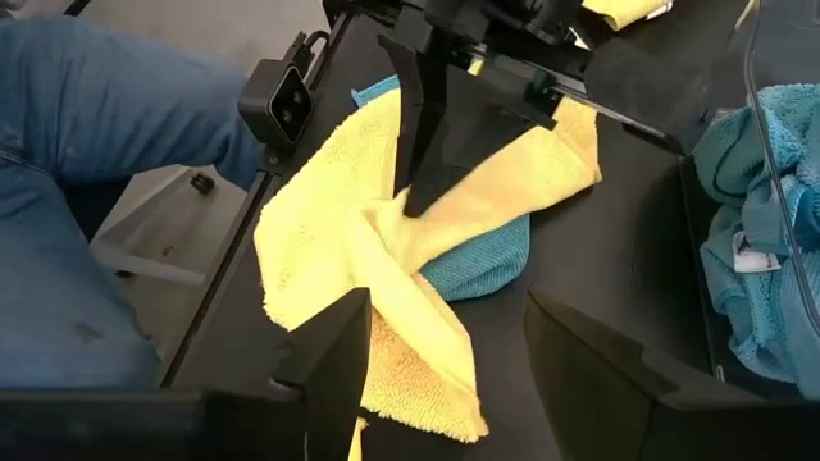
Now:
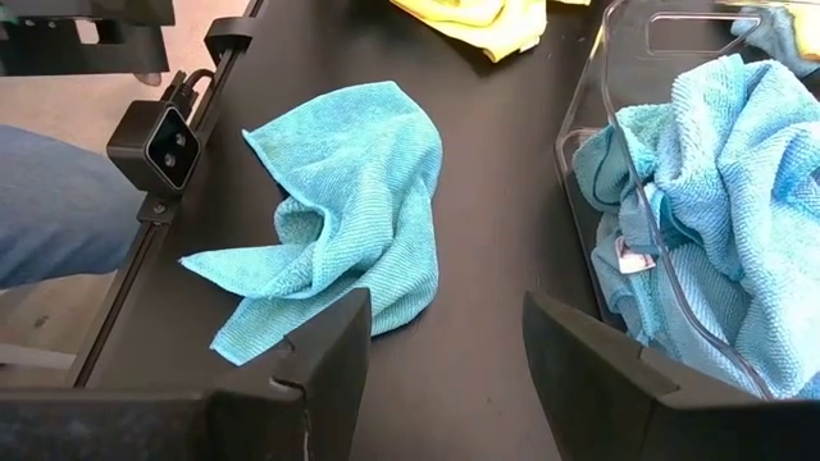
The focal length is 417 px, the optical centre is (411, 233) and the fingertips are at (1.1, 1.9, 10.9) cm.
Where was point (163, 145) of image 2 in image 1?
[283, 101]
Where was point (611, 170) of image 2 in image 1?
[741, 158]
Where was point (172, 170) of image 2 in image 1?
[288, 126]
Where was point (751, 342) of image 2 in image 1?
out of view
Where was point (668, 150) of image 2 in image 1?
[817, 139]
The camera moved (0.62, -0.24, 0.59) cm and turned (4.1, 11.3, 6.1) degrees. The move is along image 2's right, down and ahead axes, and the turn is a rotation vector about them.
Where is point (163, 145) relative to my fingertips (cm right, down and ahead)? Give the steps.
Match in image 1: (283, 101)
Lens distortion: small, but there's too little parallax to triangulate reliably
Estimated depth ≈ 25.9 cm
Right of the camera ≈ -15.6 cm
Down from the camera ≈ -5.5 cm
Offset = (right, down, depth) - fingertips = (-15.6, -5.5, 25.9) - (1.1, 1.9, 10.9) = (-16.7, -7.4, 15.0) cm
Between the fingers? no
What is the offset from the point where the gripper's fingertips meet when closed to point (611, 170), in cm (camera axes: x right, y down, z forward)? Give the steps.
Match in image 1: (741, 158)
Lens distortion: small
Corrected for the turn = (741, 158) rotated by (-4.1, -11.3, -6.1) degrees = (615, 169)
Parallax in x = 615 - 611 = 4 px, too small to triangulate
Estimated depth ≈ 24.7 cm
Right of the camera ≈ 12.0 cm
Down from the camera ≈ -3.7 cm
Offset = (right, down, depth) - fingertips = (12.0, -3.7, 24.7) - (1.1, 1.9, 10.9) = (10.9, -5.6, 13.8) cm
Between the fingers? no
